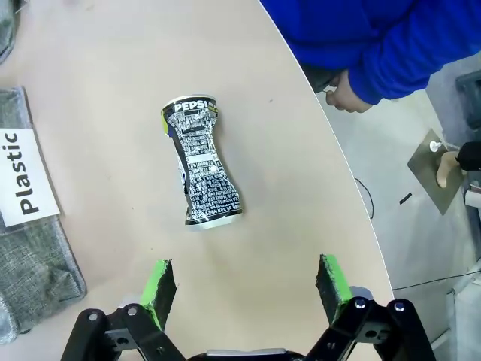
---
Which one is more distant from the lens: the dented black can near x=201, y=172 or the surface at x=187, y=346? surface at x=187, y=346
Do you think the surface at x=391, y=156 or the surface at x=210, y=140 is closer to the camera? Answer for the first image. surface at x=210, y=140
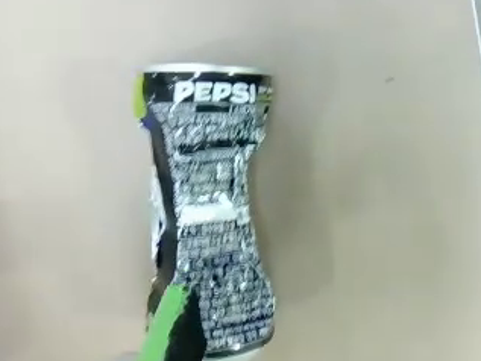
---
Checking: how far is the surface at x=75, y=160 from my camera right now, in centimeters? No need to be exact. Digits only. 23
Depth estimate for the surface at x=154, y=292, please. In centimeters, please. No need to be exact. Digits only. 22
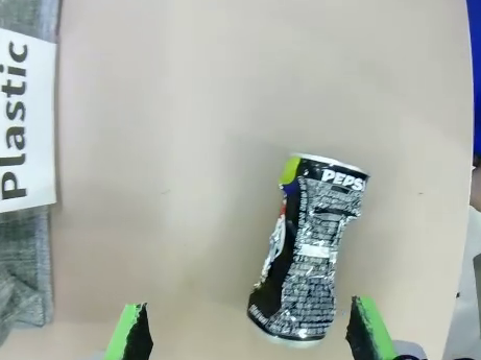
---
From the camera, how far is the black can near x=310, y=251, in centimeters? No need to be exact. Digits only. 21
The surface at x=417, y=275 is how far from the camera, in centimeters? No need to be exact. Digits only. 25
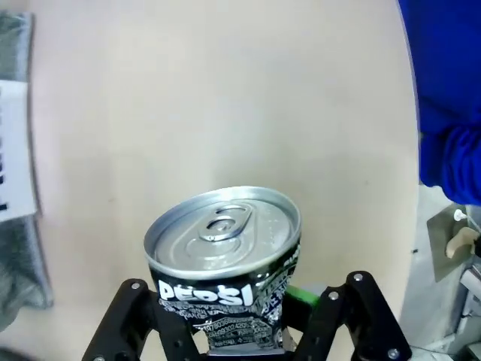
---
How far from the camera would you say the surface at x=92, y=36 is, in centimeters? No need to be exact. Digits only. 16
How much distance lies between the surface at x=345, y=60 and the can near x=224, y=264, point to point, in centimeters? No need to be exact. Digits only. 16
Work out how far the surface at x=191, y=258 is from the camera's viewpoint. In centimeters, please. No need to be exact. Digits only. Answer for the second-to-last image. 24
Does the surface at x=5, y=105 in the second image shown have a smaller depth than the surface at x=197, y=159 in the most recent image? Nope
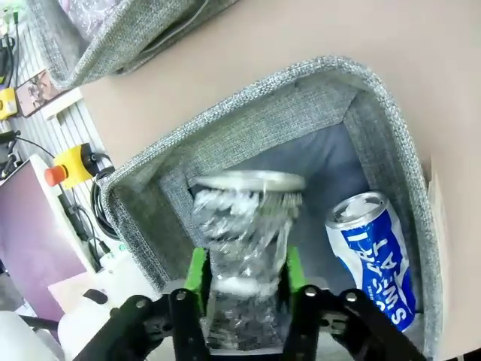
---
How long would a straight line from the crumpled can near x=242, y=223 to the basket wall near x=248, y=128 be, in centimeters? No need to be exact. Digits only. 11
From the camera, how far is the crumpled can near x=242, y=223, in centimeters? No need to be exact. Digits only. 12
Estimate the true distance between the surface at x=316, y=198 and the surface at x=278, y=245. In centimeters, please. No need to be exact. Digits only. 11
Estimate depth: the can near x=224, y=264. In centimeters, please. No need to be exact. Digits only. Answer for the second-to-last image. 8
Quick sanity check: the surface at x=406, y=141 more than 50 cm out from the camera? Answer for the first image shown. Yep
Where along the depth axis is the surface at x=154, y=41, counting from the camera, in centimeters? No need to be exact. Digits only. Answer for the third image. 23
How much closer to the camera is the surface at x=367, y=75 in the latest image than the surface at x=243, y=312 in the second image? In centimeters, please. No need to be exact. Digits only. 9
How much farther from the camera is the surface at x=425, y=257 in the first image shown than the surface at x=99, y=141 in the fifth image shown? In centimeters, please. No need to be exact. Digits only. 67
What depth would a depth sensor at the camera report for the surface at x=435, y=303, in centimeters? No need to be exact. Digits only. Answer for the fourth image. 111
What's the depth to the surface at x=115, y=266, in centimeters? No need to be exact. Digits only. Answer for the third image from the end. 24
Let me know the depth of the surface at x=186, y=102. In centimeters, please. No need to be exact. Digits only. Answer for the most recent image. 24
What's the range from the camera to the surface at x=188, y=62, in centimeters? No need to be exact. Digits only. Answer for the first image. 26
